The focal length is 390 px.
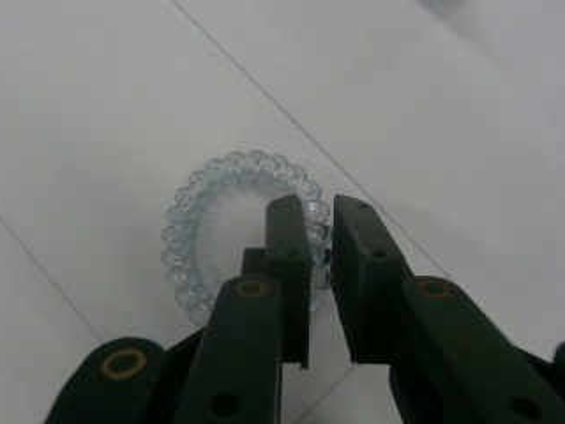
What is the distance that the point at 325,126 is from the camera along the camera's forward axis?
129 mm

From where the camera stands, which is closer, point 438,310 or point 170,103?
point 438,310

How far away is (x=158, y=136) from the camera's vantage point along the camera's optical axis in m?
0.130

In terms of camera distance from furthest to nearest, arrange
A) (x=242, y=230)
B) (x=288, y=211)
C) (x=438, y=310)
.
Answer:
(x=242, y=230) → (x=288, y=211) → (x=438, y=310)

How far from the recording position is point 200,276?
0.349 feet

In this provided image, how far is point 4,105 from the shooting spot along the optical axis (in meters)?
0.132

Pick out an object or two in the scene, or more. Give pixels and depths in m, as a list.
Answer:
- white table [39, 106]: 0.132 m

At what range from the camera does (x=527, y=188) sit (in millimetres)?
125

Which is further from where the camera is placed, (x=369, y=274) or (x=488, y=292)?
(x=488, y=292)

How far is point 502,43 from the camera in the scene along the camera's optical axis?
132mm

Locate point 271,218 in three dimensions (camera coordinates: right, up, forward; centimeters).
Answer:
(-0.3, -0.1, 9.1)

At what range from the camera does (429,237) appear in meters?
0.124

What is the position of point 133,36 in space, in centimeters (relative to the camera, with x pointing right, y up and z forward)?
(-5.3, 6.2, 13.5)

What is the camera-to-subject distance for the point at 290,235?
83 mm

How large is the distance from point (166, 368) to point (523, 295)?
11.3 cm

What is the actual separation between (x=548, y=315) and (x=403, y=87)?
3.41 inches

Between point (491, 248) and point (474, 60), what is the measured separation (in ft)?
0.210

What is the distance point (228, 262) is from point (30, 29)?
113mm
